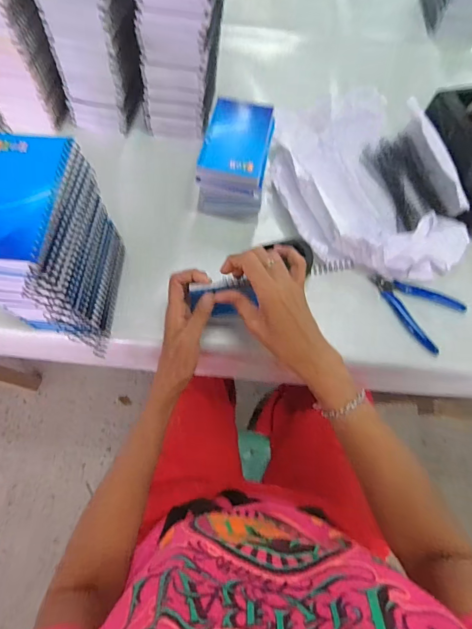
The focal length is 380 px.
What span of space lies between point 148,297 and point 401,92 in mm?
595

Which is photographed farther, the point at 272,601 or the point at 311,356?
the point at 311,356

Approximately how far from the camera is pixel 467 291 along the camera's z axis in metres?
0.54

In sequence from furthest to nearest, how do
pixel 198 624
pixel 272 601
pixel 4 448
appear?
pixel 4 448 → pixel 272 601 → pixel 198 624

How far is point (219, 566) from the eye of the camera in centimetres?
29.0

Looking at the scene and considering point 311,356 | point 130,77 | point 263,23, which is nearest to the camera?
point 311,356

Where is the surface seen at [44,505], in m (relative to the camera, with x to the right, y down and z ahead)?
(-0.531, 0.515, 1.031)

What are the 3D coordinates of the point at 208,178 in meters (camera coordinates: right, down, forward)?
(-0.039, -0.181, 0.482)

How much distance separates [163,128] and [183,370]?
0.39 metres

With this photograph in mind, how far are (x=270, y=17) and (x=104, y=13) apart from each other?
483mm

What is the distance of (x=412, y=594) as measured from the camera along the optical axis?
28.5 cm

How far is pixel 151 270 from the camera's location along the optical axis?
0.50 m

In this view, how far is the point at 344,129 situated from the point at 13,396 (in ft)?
3.75

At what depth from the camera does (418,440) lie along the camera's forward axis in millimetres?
1223

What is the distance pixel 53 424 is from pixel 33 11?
1055 millimetres

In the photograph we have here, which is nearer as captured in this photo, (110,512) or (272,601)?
(272,601)

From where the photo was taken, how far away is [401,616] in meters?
0.27

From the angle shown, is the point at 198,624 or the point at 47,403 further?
the point at 47,403

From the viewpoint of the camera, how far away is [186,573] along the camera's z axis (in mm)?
281

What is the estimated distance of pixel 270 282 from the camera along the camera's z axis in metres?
0.38

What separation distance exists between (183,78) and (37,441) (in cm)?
106.5

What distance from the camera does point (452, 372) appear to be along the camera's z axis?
0.50 meters

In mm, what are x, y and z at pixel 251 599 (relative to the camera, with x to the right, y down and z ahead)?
(8, 189, 269)
